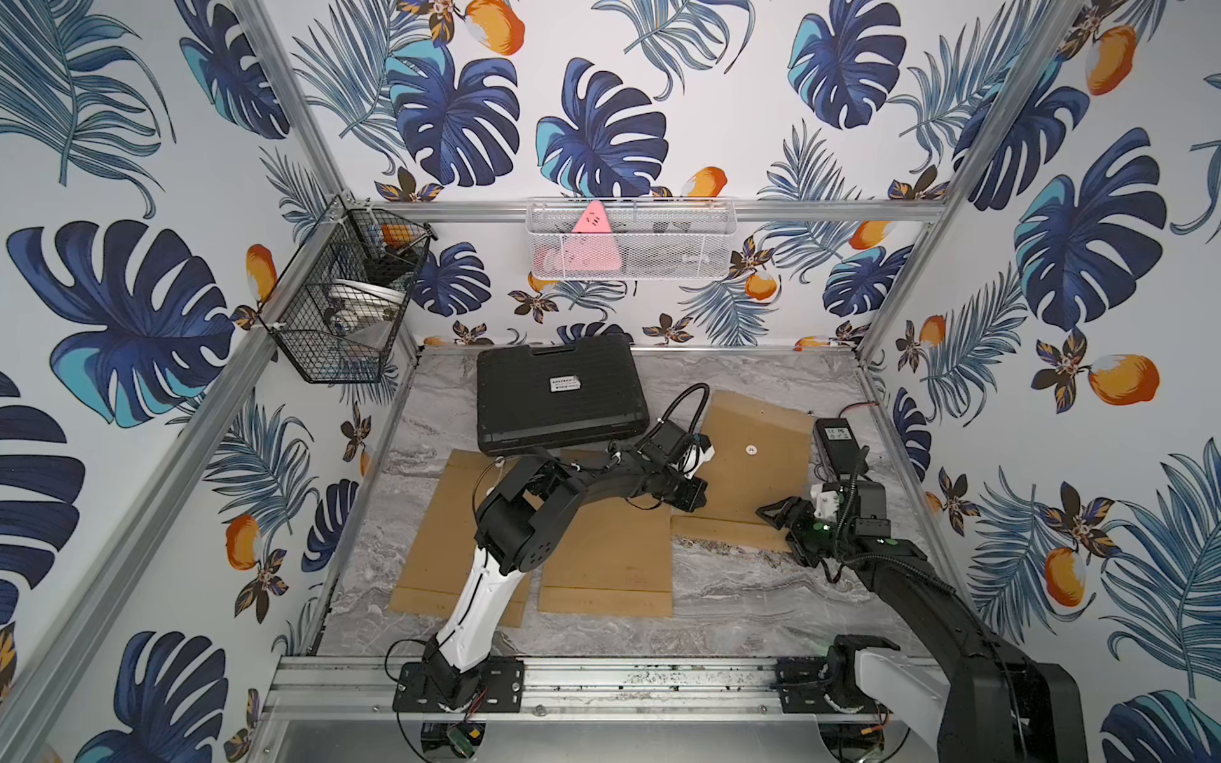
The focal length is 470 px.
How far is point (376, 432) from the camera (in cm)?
112.2
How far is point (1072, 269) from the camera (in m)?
0.70
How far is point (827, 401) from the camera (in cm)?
114.0
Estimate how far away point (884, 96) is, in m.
0.81
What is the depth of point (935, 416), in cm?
100.0
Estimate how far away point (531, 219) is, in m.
0.94
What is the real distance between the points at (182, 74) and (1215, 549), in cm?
136.3
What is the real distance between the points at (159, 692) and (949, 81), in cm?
142.6
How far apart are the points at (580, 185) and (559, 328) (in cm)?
39.3
